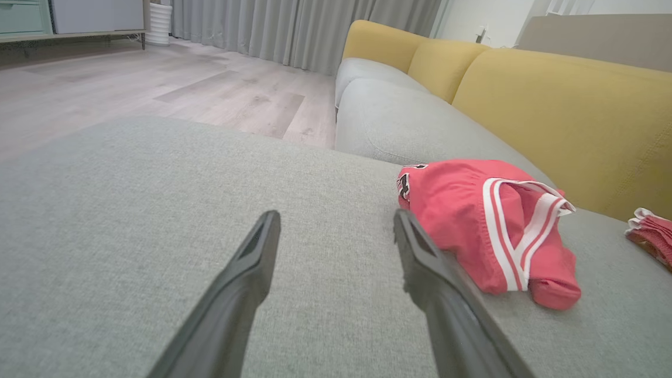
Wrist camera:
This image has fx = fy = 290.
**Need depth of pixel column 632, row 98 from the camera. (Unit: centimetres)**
About 66.0 cm

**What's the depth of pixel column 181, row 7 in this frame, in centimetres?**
About 338.1 cm

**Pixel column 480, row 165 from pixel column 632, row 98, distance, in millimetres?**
About 685 mm

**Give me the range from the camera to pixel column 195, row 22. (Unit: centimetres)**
About 345.7 cm

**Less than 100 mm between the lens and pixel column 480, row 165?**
No

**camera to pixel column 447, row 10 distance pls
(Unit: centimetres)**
About 303.3 cm

